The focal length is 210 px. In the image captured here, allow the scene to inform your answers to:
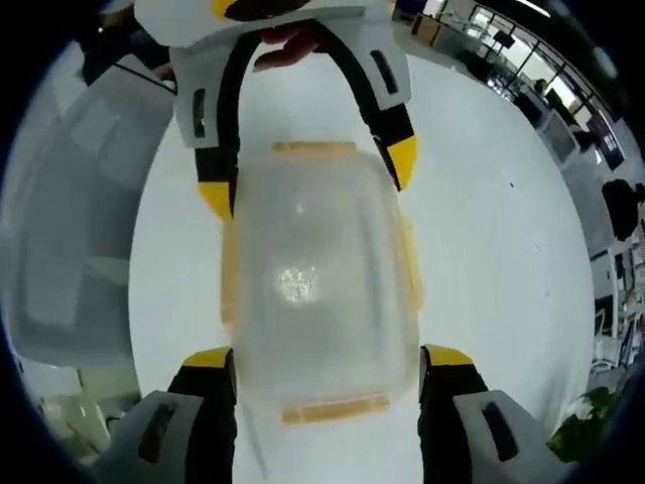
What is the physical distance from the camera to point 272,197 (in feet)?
0.559

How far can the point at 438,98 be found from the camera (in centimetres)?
32.1

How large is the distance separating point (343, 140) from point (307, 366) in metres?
0.240

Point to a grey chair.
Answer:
(71, 222)

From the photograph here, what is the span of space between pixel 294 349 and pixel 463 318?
17.8 cm

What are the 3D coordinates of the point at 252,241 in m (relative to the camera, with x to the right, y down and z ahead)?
(-0.057, -0.004, 0.160)

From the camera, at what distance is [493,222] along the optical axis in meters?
0.234

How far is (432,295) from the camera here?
0.191 metres

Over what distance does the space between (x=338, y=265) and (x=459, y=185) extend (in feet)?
0.708

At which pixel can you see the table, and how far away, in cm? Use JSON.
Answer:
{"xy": [485, 233], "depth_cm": 22.5}

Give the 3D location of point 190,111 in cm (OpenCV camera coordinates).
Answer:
(-6.9, -6.9, 7.7)

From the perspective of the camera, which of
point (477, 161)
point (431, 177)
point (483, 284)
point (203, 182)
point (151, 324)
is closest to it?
point (203, 182)

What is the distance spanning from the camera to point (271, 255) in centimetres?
15.8

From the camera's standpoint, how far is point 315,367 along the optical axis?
13.8 centimetres

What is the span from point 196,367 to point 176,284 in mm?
126

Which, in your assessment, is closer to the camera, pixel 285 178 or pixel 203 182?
pixel 203 182

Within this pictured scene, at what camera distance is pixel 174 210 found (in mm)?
188

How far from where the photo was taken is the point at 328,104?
0.848ft

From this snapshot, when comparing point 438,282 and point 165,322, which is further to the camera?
point 438,282
